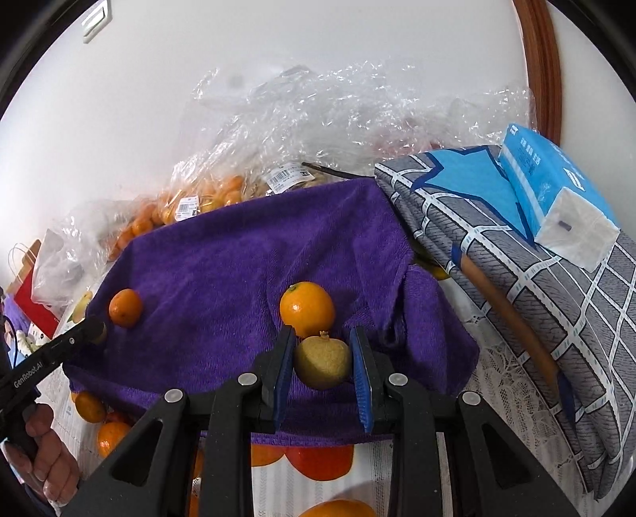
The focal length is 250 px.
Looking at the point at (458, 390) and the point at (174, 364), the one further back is the point at (174, 364).
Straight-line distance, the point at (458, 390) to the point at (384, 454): 5.2 cm.
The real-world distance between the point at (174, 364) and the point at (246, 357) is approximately 6.7 cm.
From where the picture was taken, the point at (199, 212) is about 30.0 cm away.
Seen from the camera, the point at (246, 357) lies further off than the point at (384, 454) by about 5.2 cm.
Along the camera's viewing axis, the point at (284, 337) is 10.5 cm out.
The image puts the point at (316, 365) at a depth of 10.1 cm.
